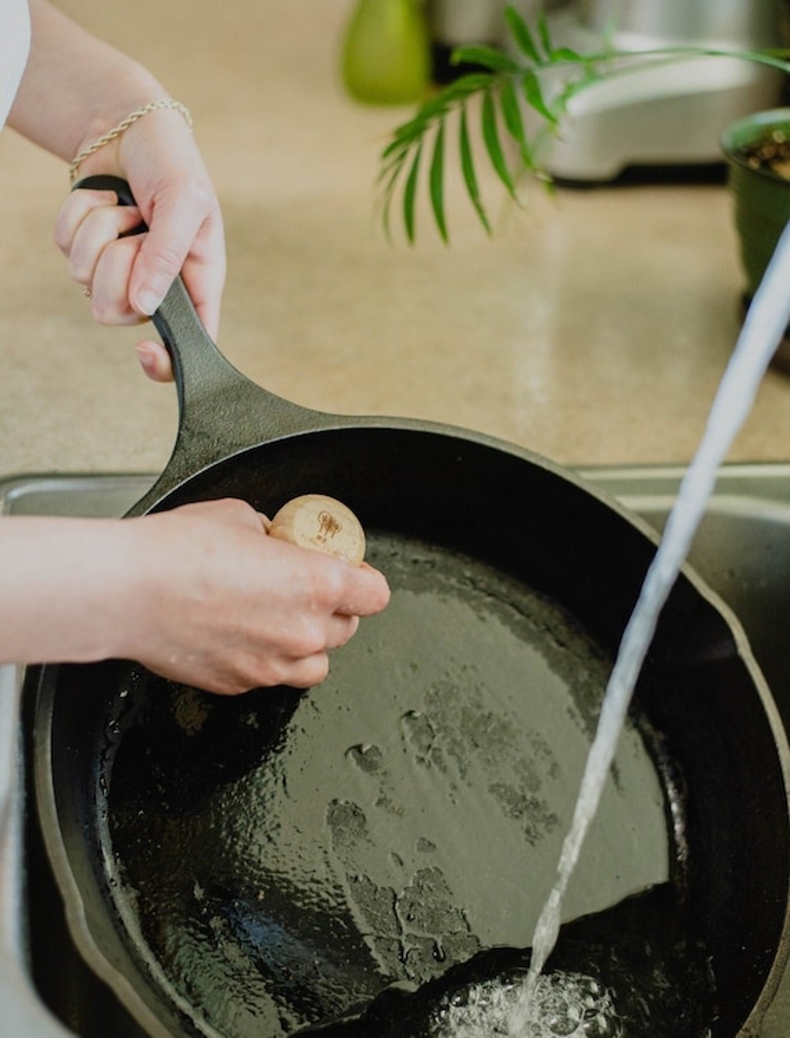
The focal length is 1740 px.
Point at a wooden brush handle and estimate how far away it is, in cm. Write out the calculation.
Location: (320, 527)
Opposite edges: (277, 512), (363, 542)
Size in pixels = √((363 − 277)² + (542 − 512)²) = 91 px
True size ≈ 3.8 cm
Distance = focal length × true size / size in pixels = 1740 × 3.8 / 91 = 72.7 cm
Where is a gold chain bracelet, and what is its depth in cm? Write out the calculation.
Location: (125, 128)
Opposite edges: (68, 168), (179, 101)
Size in pixels = √((179 − 68)² + (168 − 101)²) = 130 px
True size ≈ 6.0 cm
Distance = focal length × true size / size in pixels = 1740 × 6.0 / 130 = 80.3 cm
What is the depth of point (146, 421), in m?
0.965
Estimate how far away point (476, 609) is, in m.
0.824
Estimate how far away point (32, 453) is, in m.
0.926
